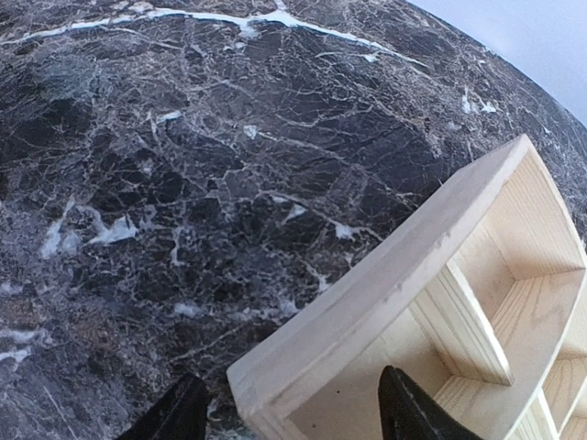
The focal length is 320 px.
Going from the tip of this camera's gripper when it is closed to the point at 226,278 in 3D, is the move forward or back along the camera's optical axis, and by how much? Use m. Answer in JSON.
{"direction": "forward", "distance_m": 0.029}

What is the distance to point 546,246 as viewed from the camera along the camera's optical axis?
126mm

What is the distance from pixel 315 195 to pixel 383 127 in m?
0.058

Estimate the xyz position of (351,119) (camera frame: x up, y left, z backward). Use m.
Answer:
(0.052, -0.034, -0.153)

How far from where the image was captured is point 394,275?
86 millimetres

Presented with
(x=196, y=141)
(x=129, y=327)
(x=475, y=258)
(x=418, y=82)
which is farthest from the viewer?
(x=418, y=82)

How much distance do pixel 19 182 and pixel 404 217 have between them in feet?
0.594

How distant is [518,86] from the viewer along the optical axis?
22.0 centimetres

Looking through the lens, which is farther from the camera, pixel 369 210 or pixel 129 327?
pixel 369 210

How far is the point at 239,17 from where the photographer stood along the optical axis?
153 millimetres

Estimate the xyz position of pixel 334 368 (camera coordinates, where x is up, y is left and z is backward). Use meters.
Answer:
(-0.035, -0.011, -0.068)

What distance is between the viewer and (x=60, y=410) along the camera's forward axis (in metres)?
0.088

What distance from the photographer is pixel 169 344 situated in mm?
107

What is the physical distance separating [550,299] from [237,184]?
163 mm

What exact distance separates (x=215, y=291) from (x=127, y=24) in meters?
0.150

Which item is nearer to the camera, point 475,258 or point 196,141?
point 196,141

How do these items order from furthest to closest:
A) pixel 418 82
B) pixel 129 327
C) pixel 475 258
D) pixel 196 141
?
pixel 418 82 → pixel 475 258 → pixel 196 141 → pixel 129 327

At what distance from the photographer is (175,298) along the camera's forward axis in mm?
112

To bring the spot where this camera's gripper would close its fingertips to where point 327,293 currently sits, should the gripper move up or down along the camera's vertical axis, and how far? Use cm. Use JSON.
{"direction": "up", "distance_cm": 2.3}

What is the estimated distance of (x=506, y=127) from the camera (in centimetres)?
19.4

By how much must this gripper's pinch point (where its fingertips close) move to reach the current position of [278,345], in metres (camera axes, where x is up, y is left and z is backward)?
(0.011, 0.005, -0.009)

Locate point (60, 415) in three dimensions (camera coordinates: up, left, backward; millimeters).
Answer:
(-78, 90, -87)

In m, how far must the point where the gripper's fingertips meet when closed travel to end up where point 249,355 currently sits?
0.025

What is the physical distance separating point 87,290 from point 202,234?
5.2 cm

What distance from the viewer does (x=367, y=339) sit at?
7.2cm

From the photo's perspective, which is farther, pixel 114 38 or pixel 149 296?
pixel 114 38

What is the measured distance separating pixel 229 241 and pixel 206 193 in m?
0.022
